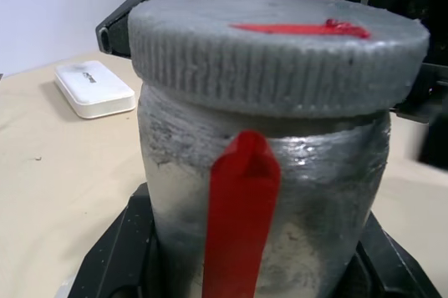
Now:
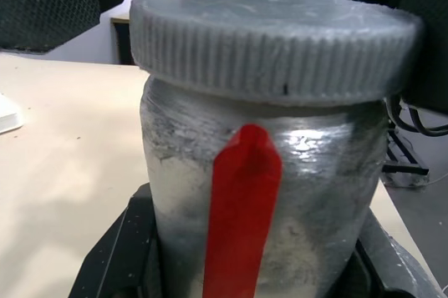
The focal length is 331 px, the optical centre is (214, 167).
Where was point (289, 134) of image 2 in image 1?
moved
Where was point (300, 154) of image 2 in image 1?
moved
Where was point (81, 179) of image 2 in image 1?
hidden
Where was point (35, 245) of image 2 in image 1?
hidden
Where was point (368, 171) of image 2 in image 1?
on the gripper
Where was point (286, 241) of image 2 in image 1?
moved
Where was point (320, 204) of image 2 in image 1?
moved
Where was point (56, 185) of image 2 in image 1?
hidden
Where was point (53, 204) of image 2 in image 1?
hidden
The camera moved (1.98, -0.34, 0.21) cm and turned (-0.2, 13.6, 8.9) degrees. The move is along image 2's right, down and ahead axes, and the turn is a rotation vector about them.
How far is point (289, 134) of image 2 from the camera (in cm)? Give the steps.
Match in image 1: it moved, so can't triangulate
Estimated depth ≈ 5.3 cm
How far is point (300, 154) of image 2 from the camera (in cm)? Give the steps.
Match in image 1: it moved, so can't triangulate
Estimated depth ≈ 5.4 cm
